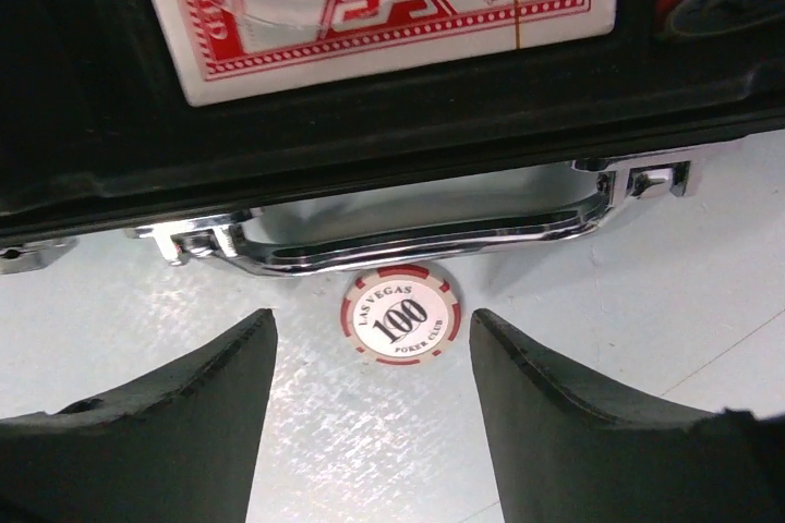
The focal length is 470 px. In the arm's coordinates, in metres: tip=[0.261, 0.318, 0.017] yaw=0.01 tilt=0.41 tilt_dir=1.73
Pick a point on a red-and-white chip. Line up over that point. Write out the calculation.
Red-and-white chip: at (401, 309)
Where the gripper would land: (372, 303)
Offset right in the image ≈ 0.010 m
Offset up in the image ≈ -0.003 m
Image right, in the arm's axes = (cos(yaw), sin(yaw)) = (cos(0.01), sin(0.01)) = (1.000, 0.010)
Image up, in the arm's axes = (-sin(yaw), cos(yaw)) = (-0.010, 1.000)
Move = offset right × image right + offset up × image up = 0.010 × (1.000, 0.010) + (-0.003) × (-0.010, 1.000) = (0.010, -0.003) m
New position = tip + move = (0.261, 0.318) + (0.010, -0.003) = (0.271, 0.315) m
Length of the move = √(0.010² + (-0.003)²) = 0.010 m
Lined up already (within 0.02 m)? 0.010 < 0.02, so yes
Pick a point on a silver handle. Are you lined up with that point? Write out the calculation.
Silver handle: at (636, 177)
Where the gripper would land: (372, 303)
Offset right in the image ≈ 0.060 m
Offset up in the image ≈ 0.053 m
Image right, in the arm's axes = (cos(yaw), sin(yaw)) = (cos(0.01), sin(0.01)) = (1.000, 0.010)
Image up, in the arm's axes = (-sin(yaw), cos(yaw)) = (-0.010, 1.000)
Move = offset right × image right + offset up × image up = 0.060 × (1.000, 0.010) + 0.053 × (-0.010, 1.000) = (0.059, 0.054) m
New position = tip + move = (0.261, 0.318) + (0.059, 0.054) = (0.320, 0.372) m
Length of the move = √(0.059² + 0.054²) = 0.080 m
Lined up (within 0.02 m)? 0.080 ≥ 0.02, so no
